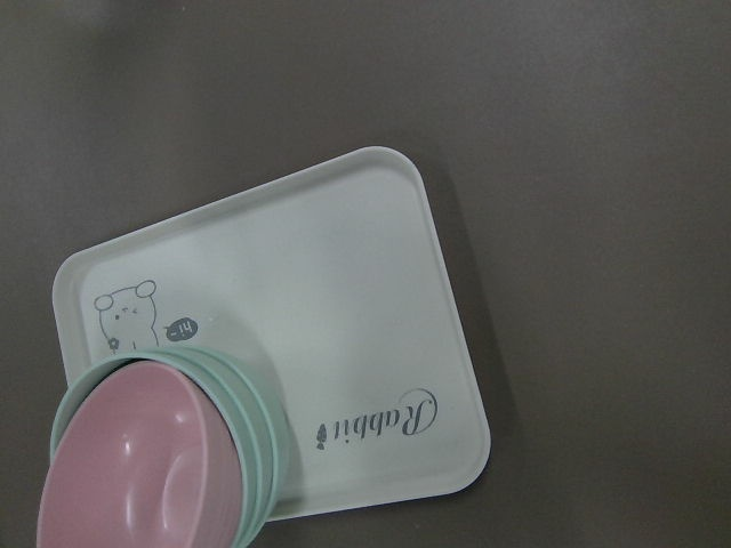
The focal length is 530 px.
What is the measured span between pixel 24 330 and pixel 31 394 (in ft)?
0.174

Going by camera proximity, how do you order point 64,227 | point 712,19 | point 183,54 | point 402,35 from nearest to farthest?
1. point 712,19
2. point 402,35
3. point 183,54
4. point 64,227

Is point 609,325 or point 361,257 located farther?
point 361,257

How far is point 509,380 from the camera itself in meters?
0.320

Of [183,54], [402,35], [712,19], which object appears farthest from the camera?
[183,54]

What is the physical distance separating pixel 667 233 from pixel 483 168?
0.361ft

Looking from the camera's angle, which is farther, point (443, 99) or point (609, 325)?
point (443, 99)

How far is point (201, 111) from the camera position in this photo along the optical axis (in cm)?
39.0

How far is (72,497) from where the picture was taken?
0.311 m

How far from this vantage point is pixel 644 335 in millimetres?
298

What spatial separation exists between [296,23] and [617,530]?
38.0 centimetres

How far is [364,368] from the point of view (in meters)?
0.344

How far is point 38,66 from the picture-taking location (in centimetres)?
43.9

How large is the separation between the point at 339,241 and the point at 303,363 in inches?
3.40

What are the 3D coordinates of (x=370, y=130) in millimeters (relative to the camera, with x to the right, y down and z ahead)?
(2, -94, 350)

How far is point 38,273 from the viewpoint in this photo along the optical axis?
0.433m

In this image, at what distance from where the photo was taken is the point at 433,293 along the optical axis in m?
0.332

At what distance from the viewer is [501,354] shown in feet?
1.054

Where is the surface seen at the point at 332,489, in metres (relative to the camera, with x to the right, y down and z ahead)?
(-0.022, 0.143, 0.347)

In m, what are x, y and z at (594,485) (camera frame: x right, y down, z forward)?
(0.131, 0.123, 0.304)

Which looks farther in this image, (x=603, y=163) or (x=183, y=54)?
(x=183, y=54)

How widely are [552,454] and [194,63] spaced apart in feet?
1.193

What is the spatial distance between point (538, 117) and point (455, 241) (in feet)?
0.294
